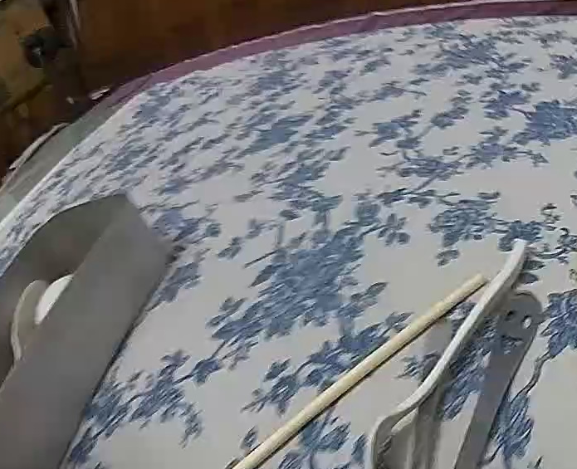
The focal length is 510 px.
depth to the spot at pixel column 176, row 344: 27.2 cm.
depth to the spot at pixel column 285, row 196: 34.7 cm.
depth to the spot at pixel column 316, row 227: 30.2 cm.
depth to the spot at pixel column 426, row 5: 113.1 cm.
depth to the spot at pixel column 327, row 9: 130.5 cm.
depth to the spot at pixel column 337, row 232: 29.0 cm.
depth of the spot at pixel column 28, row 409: 23.5 cm.
